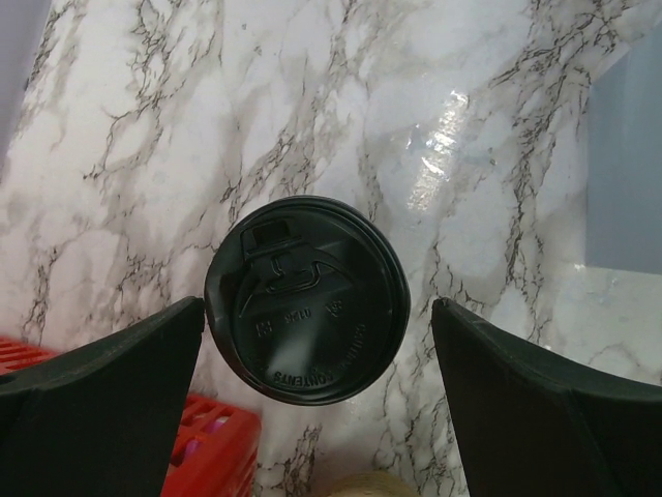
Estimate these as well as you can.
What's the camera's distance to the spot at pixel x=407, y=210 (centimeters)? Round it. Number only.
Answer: 27
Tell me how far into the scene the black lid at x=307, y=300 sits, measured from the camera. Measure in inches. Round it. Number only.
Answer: 7
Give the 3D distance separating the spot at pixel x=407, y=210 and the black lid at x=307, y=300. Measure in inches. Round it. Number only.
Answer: 5
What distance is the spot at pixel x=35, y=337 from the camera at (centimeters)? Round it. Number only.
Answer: 33
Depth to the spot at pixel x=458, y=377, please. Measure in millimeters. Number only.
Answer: 117
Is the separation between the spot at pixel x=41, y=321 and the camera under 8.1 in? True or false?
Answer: false
